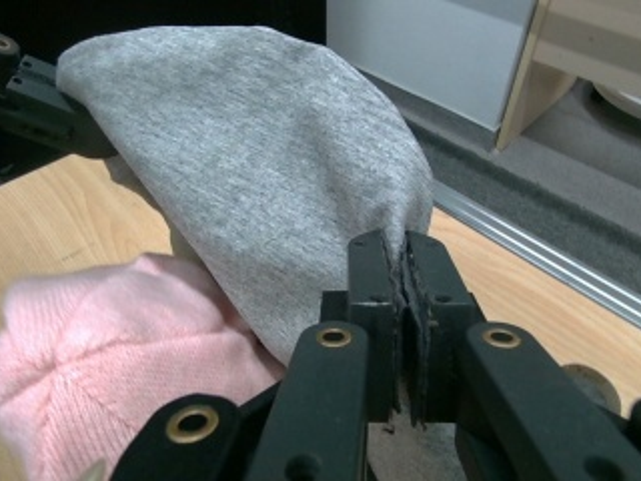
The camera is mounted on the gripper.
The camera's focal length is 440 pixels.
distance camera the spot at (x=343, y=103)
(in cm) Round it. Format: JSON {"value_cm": 13}
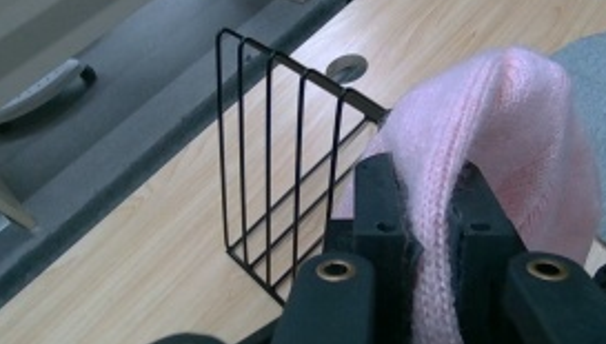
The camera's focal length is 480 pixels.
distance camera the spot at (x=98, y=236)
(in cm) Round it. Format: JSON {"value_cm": 51}
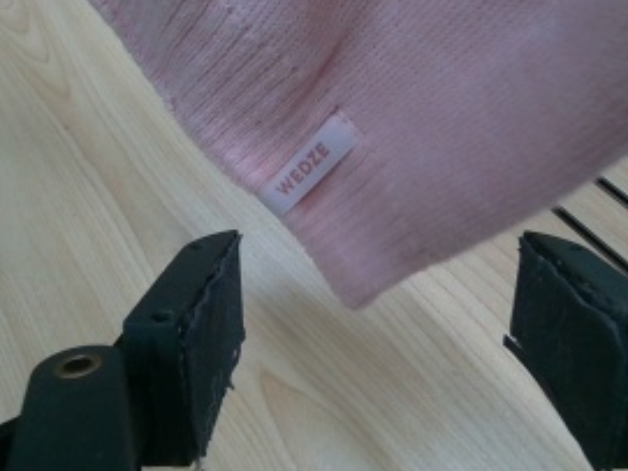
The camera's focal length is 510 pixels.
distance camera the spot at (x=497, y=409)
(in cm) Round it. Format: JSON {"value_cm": 19}
